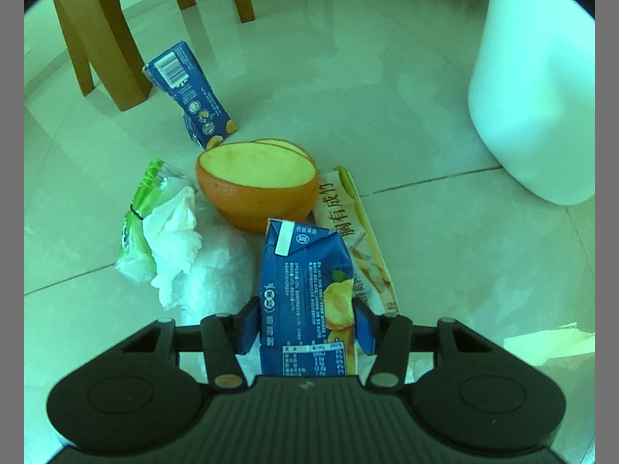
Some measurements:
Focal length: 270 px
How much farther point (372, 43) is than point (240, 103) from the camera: 5.7 centimeters.
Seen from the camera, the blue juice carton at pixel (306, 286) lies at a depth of 14.0 centimeters.
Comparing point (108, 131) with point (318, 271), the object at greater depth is point (108, 131).
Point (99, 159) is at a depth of 26.5 centimeters.
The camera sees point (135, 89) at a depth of 28.9 centimeters.
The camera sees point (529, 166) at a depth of 18.5 centimeters.
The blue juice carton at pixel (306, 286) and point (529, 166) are 23.9 centimeters apart.
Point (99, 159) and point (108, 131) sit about 6.3 centimeters from each other.
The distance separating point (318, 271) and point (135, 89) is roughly 38.7 centimeters.
